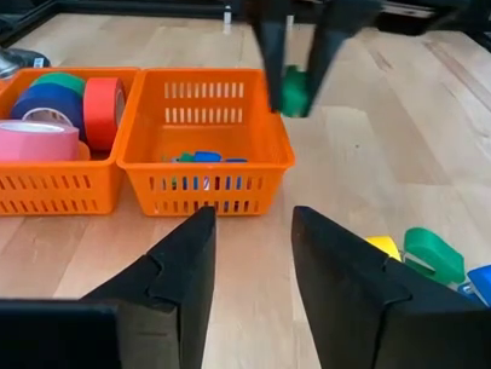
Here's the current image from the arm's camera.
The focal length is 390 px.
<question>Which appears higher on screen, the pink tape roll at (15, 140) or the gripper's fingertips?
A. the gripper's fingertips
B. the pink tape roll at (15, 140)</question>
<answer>B.</answer>
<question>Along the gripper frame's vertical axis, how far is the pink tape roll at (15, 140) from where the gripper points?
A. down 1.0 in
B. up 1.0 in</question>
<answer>A.</answer>
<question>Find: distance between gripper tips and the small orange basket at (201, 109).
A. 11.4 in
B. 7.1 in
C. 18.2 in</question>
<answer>A.</answer>
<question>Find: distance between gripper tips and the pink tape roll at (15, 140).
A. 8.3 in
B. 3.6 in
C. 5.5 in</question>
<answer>A.</answer>
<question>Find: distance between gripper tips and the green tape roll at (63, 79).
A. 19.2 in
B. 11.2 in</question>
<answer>B.</answer>
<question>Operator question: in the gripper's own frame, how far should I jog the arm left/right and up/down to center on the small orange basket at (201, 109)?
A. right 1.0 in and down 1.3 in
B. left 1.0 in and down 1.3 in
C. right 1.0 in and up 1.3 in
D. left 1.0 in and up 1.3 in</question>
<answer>B.</answer>
